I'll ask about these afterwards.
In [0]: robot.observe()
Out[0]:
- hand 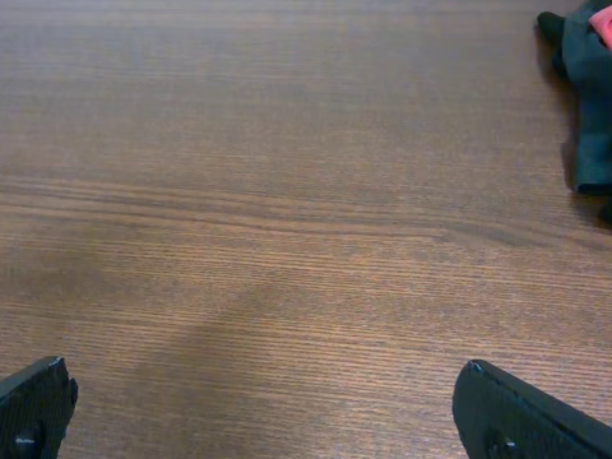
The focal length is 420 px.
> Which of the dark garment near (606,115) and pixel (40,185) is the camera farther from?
dark garment near (606,115)
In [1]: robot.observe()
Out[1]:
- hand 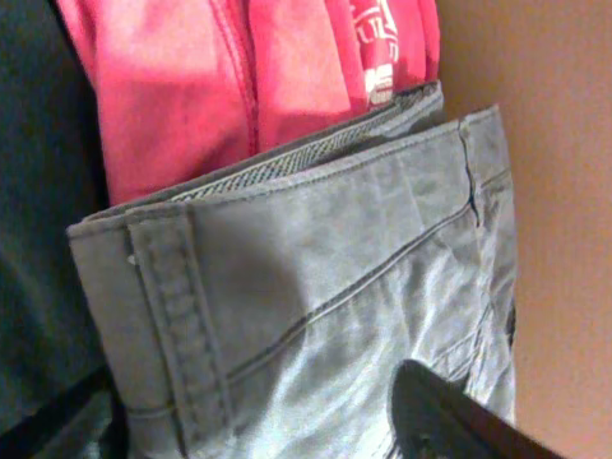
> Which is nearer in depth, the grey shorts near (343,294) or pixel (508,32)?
grey shorts near (343,294)
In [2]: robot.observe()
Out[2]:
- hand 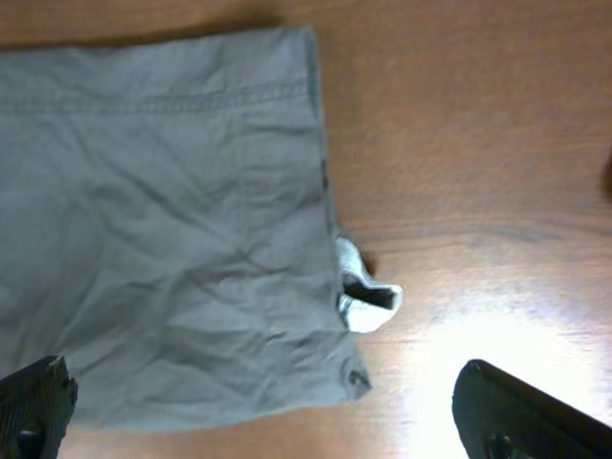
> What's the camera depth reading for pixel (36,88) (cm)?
29.7
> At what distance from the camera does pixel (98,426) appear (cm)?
33.4
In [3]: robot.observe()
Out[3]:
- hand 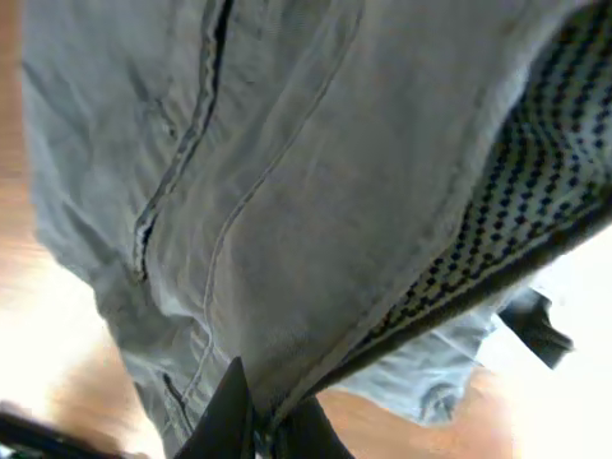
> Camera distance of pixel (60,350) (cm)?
37.8
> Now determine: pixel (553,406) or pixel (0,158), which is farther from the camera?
pixel (0,158)
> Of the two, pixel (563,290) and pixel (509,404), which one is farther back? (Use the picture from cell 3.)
pixel (509,404)
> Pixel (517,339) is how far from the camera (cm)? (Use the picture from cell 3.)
22.3
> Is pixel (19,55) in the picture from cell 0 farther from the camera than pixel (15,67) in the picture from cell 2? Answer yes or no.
Yes.
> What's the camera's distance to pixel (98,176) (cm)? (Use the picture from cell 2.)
30.8
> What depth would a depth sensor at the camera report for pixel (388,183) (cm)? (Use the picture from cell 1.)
13.9
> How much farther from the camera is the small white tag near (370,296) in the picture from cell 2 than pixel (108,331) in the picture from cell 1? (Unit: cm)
24.6
